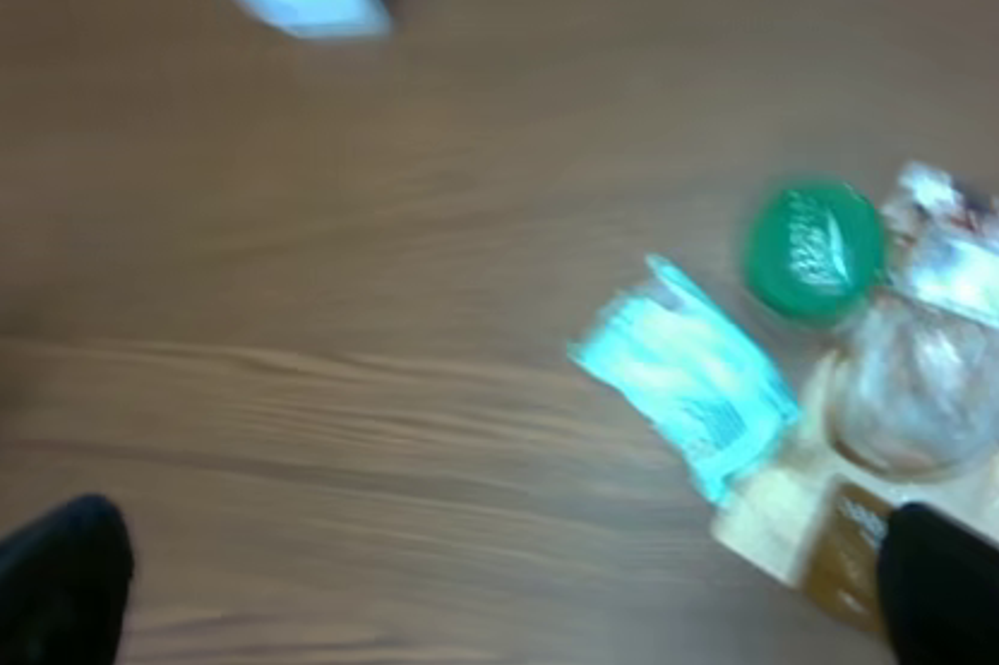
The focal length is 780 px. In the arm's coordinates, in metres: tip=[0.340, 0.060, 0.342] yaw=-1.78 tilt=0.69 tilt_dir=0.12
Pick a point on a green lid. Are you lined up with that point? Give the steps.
Green lid: at (812, 258)
Where the gripper would land if lowered straight down: (685, 453)
Offset right in the image ≈ 0.064 m
Offset up in the image ≈ 0.088 m
Image right, in the arm's axes = (cos(yaw), sin(yaw)) = (cos(-1.78), sin(-1.78)) = (-0.208, -0.978)
Image up, in the arm's axes = (-sin(yaw), cos(yaw)) = (0.978, -0.208)
Move = offset right × image right + offset up × image up = 0.064 × (-0.208, -0.978) + 0.088 × (0.978, -0.208) = (0.073, -0.081) m
New position = tip + move = (0.340, 0.060) + (0.073, -0.081) = (0.413, -0.021) m
Length of the move = √(0.073² + (-0.081)²) = 0.109 m
Lined up (within 0.02 m)? 0.109 ≥ 0.02, so no
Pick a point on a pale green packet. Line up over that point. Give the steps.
Pale green packet: at (663, 349)
Where the gripper would land if lowered straight down: (685, 453)
Offset right in the image ≈ -0.009 m
Offset up in the image ≈ 0.054 m
Image right, in the arm's axes = (cos(yaw), sin(yaw)) = (cos(-1.78), sin(-1.78)) = (-0.208, -0.978)
Image up, in the arm's axes = (-sin(yaw), cos(yaw)) = (0.978, -0.208)
Move = offset right × image right + offset up × image up = -0.009 × (-0.208, -0.978) + 0.054 × (0.978, -0.208) = (0.055, -0.002) m
New position = tip + move = (0.340, 0.060) + (0.055, -0.002) = (0.395, 0.058) m
Length of the move = √(0.055² + (-0.002)²) = 0.055 m
Lined up before the move (within 0.02 m)? 0.055 ≥ 0.02, so no
